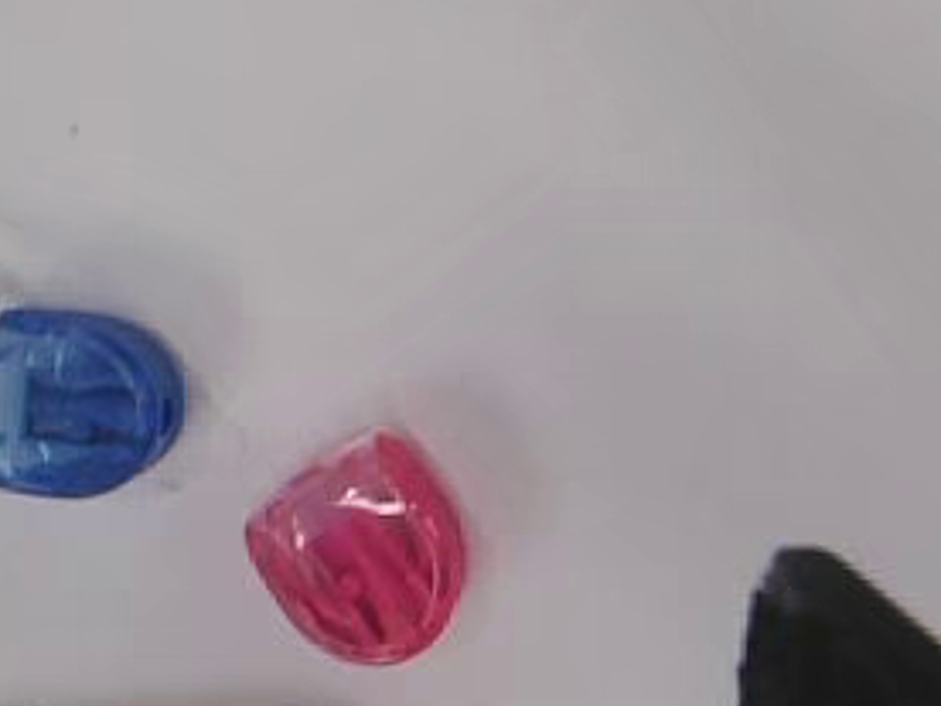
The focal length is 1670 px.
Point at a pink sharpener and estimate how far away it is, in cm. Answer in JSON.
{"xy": [356, 547], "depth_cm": 32.2}
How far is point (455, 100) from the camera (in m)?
0.328
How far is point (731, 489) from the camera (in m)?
0.323
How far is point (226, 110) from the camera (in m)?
0.337
